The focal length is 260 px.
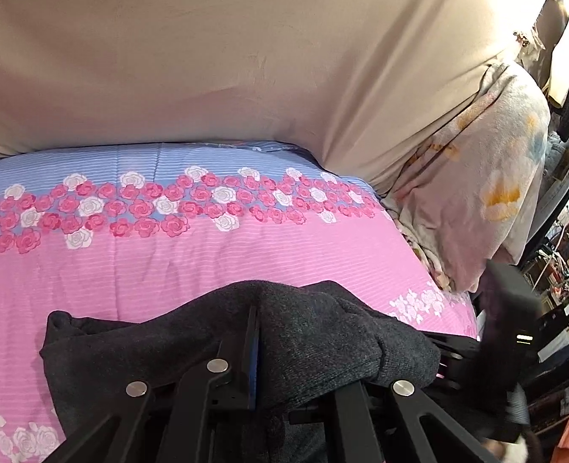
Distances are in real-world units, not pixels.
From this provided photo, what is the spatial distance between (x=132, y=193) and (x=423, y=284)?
0.513 metres

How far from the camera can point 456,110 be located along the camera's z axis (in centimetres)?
48.9

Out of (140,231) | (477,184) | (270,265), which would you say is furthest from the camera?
(477,184)

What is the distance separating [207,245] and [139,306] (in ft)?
0.377

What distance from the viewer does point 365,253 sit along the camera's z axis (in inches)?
16.95

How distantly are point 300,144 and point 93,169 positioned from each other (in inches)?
15.97

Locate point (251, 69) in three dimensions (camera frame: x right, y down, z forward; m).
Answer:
(-0.042, -0.226, 0.313)

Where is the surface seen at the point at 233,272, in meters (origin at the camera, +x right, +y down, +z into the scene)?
(-0.058, 0.046, 0.293)

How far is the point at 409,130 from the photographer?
52.2 cm

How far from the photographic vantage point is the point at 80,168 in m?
0.295

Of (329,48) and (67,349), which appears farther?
(329,48)

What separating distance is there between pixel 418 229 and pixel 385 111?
0.296 m

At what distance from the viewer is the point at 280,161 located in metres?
0.514

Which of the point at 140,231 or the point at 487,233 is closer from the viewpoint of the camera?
the point at 140,231

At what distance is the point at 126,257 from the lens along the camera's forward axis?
0.245 m

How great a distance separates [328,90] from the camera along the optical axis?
0.408 m

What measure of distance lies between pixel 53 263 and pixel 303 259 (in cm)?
31.3

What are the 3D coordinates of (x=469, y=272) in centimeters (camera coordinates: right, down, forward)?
(46.4, 9.3, 52.7)

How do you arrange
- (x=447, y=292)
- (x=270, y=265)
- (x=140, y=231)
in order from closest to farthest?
(x=140, y=231) < (x=270, y=265) < (x=447, y=292)

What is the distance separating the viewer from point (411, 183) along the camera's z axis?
2.012 feet

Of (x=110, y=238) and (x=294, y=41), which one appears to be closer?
(x=110, y=238)

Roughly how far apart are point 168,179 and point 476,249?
0.643 m

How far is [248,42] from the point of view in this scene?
0.271 metres
